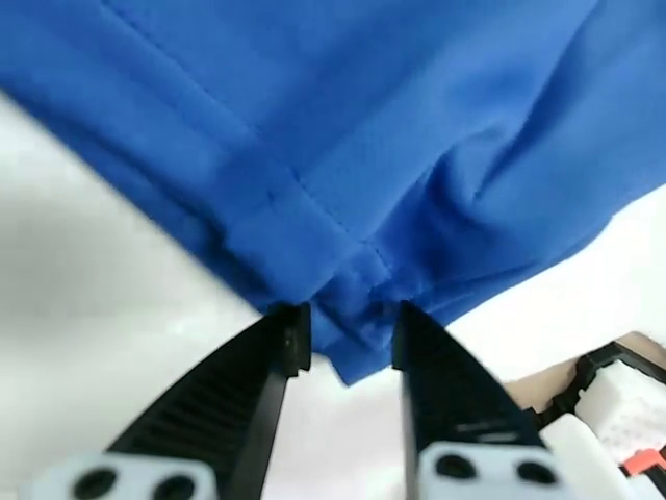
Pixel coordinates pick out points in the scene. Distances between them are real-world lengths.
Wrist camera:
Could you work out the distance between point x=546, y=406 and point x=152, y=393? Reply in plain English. Point x=546, y=406 and point x=152, y=393 sit about 0.177m from each other.
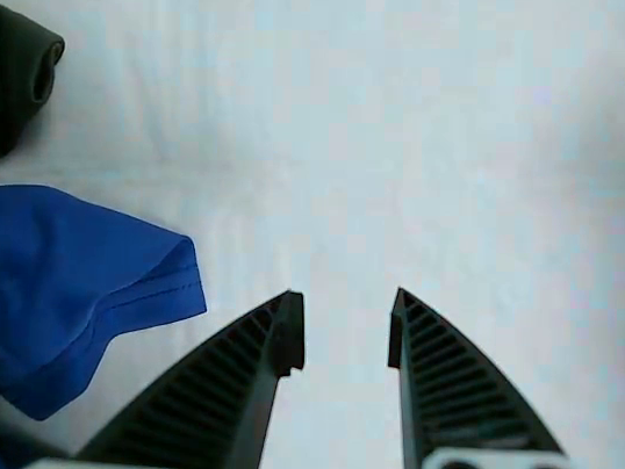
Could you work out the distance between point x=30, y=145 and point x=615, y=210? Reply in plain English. Point x=30, y=145 and point x=615, y=210 sit about 0.212m from each other.
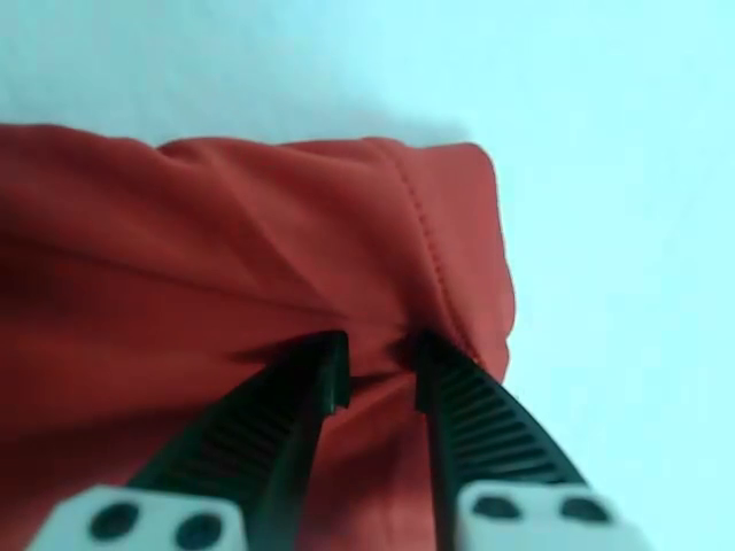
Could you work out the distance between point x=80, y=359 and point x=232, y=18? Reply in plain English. Point x=80, y=359 and point x=232, y=18 sit about 0.083m from each other.
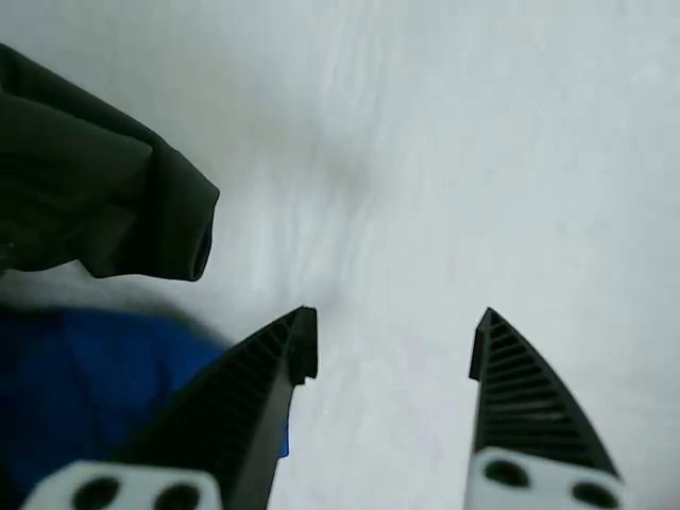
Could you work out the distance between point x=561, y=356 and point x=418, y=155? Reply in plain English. Point x=561, y=356 and point x=418, y=155 sit about 0.092m from each other.
